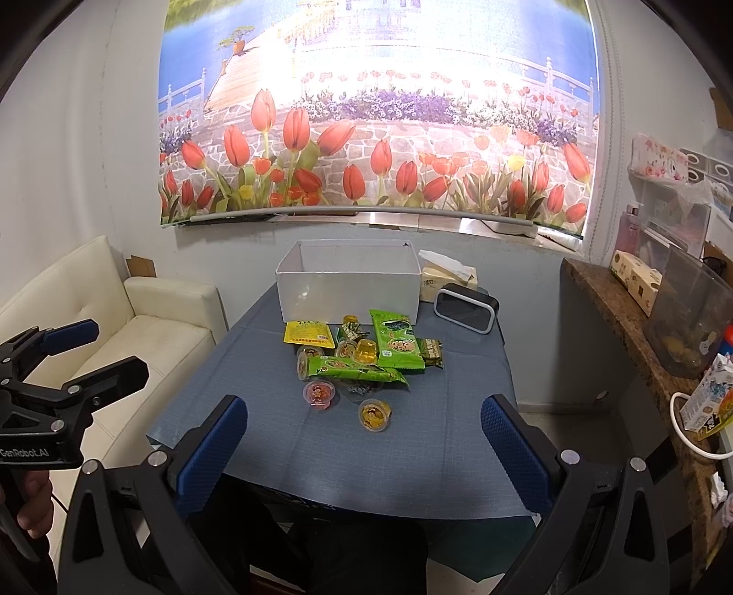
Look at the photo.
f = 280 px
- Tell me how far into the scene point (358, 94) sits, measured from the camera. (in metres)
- Roughly 0.563 m.
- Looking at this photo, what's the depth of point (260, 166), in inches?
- Roughly 27.8 in.
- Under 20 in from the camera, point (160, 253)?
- Nope.
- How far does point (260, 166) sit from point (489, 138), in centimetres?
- Roughly 64.6 cm.
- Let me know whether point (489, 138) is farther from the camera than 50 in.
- Nope.
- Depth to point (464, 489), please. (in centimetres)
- Roughly 29.6 cm.
